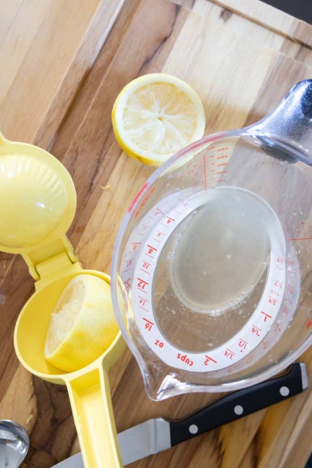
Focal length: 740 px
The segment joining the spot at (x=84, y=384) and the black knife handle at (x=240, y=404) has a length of 0.10m.
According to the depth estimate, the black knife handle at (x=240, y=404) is 0.47m from the camera.
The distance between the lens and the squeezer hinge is 0.48m.
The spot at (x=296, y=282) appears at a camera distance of 0.45m.
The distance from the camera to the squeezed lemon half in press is 0.44m.
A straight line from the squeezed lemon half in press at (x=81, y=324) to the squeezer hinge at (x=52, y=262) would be 0.05m long.
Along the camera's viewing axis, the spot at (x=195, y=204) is 0.45m out.
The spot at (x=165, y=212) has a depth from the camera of 0.45m.
